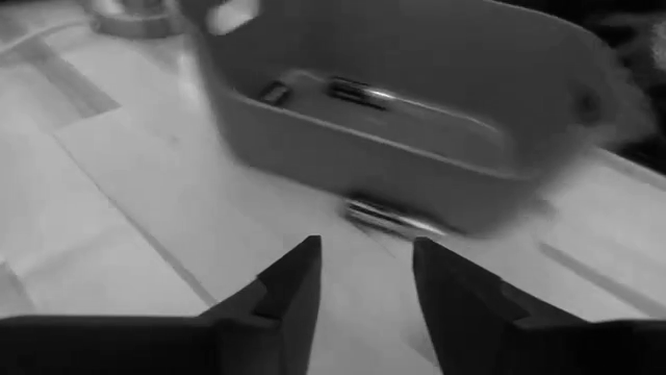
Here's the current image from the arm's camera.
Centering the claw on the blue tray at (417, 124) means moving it 4.9 cm to the right and 1.7 cm up.
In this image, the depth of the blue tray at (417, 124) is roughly 24.6 cm.
